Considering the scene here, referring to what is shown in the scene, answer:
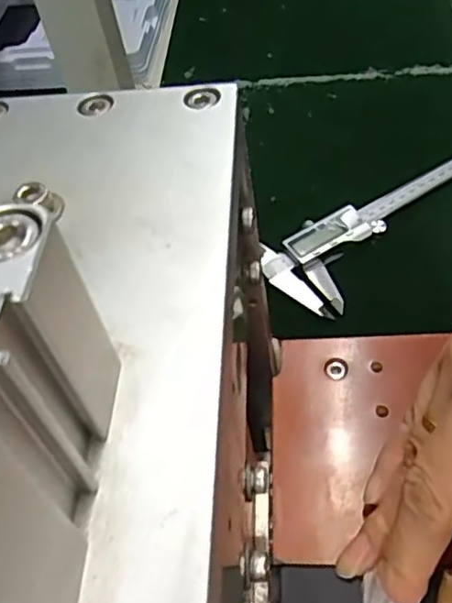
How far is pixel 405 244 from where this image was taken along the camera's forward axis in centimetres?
44.5

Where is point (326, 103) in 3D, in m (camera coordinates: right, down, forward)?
(0.090, -0.178, 0.562)

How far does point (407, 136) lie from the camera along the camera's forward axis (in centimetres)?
56.8

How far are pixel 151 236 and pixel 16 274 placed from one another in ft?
0.198

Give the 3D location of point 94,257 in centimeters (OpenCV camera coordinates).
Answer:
(-2.9, -1.0, 14.4)

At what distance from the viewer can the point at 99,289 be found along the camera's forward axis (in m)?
0.139

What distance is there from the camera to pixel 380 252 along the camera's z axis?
0.444m

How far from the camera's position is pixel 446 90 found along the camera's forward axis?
0.566m

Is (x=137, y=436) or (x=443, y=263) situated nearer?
(x=137, y=436)

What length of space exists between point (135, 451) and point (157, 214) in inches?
2.29

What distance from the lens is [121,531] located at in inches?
4.22

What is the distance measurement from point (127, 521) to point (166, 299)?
0.044 m

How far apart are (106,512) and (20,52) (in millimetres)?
590

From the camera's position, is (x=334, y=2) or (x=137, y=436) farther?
(x=334, y=2)

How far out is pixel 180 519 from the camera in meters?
0.107

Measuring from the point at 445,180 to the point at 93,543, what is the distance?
0.435 meters

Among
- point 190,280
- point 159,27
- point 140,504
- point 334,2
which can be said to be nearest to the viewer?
point 140,504

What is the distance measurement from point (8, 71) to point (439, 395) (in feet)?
1.757

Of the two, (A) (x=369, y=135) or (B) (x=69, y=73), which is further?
(A) (x=369, y=135)

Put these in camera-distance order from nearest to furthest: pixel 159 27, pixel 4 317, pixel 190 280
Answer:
1. pixel 4 317
2. pixel 190 280
3. pixel 159 27

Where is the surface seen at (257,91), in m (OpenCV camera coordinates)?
(0.028, -0.191, 0.572)

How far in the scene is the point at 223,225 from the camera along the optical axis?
144 mm

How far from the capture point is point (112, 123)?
173 mm
